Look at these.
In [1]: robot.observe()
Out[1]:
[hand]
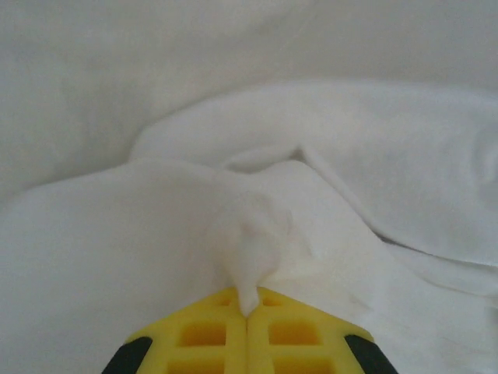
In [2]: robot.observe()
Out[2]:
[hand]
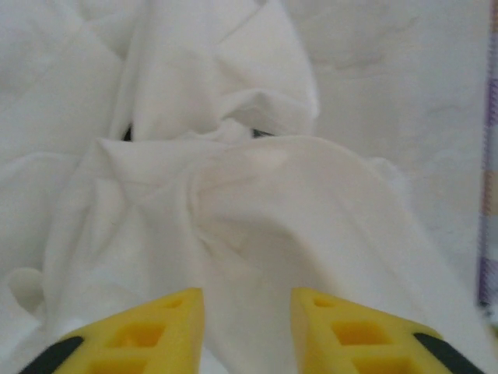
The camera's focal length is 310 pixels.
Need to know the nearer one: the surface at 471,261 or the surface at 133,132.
the surface at 133,132
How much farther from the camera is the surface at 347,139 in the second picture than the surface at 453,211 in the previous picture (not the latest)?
13.2 cm
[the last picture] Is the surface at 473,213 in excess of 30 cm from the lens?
yes
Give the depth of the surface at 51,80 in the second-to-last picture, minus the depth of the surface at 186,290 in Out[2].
3.5 cm
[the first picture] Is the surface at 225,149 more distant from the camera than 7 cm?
yes
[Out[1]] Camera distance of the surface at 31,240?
12.6 cm
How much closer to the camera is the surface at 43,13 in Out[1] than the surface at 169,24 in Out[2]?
4.2 cm
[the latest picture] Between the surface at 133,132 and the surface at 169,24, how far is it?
6.0 cm
